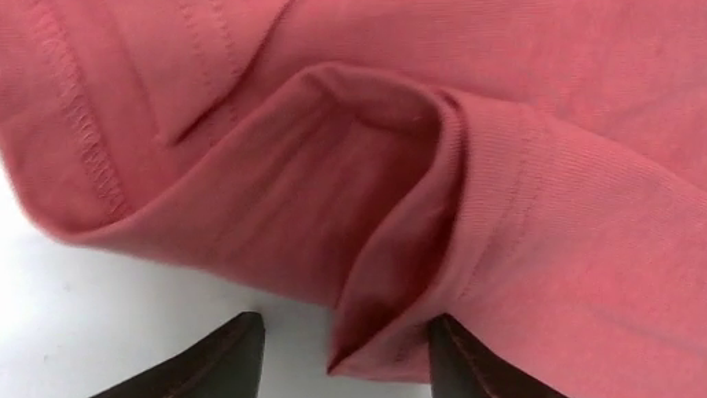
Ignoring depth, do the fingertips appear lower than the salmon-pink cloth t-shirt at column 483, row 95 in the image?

yes

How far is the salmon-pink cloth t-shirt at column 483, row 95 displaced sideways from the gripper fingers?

3.3 centimeters to the right

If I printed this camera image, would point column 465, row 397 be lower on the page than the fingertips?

yes

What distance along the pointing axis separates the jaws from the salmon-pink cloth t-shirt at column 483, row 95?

2.7 centimeters

